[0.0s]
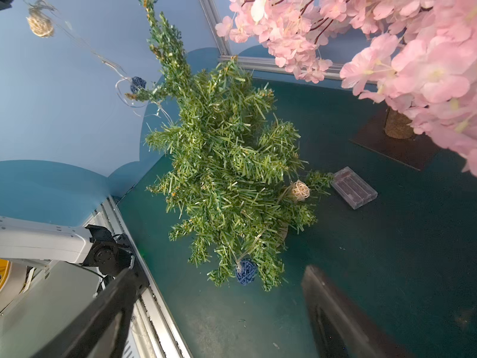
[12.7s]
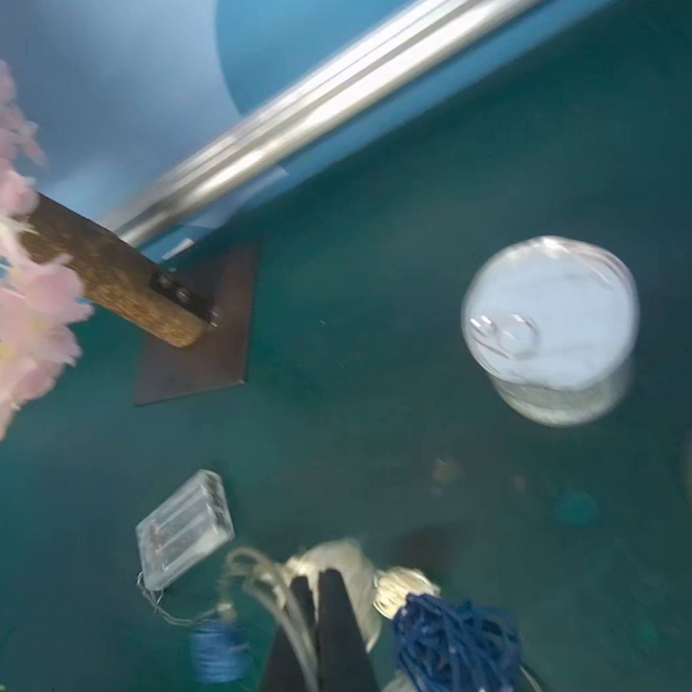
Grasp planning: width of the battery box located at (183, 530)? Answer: Roughly 5.9 cm
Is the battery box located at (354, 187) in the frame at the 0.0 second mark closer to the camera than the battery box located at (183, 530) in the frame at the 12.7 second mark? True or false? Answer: False
